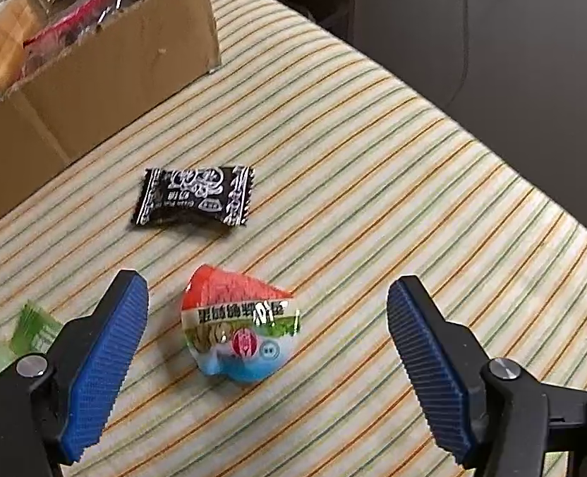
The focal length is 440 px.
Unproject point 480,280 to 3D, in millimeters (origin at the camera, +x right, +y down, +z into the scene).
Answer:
(74, 18, 161)

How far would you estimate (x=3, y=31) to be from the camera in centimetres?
16.9

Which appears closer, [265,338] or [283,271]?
[265,338]

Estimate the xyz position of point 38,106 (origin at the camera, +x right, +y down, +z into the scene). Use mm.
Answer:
(-104, -51, 150)

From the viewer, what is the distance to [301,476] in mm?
134

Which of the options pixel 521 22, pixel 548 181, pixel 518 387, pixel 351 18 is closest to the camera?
pixel 518 387

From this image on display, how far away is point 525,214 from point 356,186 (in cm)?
7.7

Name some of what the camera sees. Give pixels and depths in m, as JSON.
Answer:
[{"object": "jelly cup", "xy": [240, 324], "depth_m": 0.142}, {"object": "cardboard box", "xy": [92, 119], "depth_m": 0.180}]

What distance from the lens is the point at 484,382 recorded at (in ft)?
0.248

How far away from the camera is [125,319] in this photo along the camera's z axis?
10.1cm

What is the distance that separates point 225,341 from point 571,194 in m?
0.563

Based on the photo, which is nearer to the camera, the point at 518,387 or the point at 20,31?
the point at 518,387

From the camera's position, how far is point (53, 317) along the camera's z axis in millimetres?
160

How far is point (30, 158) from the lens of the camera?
0.549 feet

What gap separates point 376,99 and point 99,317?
6.49 inches

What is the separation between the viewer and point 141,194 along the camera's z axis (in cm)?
18.3

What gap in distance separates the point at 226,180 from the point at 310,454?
0.112 meters

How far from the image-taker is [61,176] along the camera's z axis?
0.627 ft
